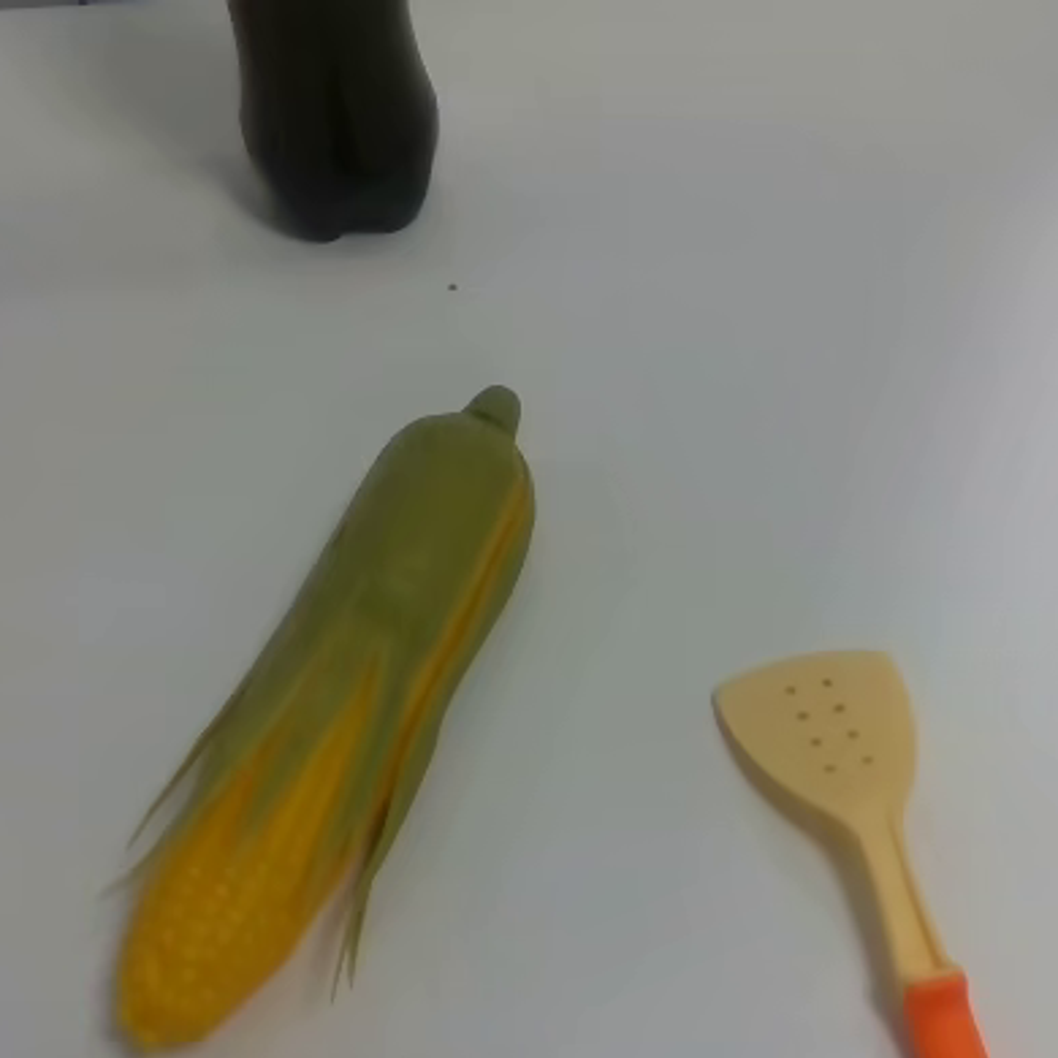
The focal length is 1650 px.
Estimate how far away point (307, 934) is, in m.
0.408
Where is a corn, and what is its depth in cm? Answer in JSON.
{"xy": [302, 774], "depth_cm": 38.8}
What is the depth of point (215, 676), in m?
0.454
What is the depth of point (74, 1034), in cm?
39.2
